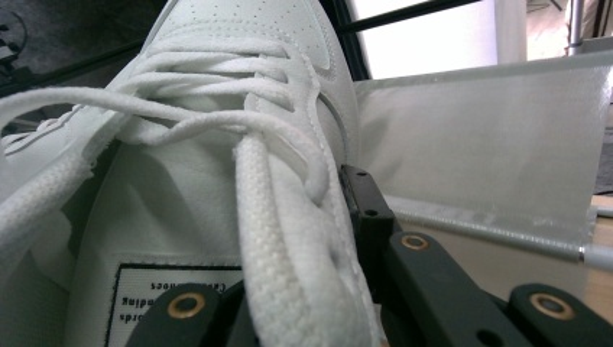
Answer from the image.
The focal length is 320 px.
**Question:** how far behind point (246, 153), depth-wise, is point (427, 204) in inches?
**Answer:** 15.5 inches

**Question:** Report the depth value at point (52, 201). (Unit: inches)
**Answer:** 3.0 inches

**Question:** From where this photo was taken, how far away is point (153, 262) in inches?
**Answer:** 4.0 inches

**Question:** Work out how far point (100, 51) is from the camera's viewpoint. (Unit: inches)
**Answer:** 42.6 inches

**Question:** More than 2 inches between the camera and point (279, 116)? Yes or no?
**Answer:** yes

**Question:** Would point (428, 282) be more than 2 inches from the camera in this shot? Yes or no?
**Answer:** yes

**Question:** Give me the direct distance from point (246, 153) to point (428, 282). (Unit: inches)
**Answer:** 2.0 inches

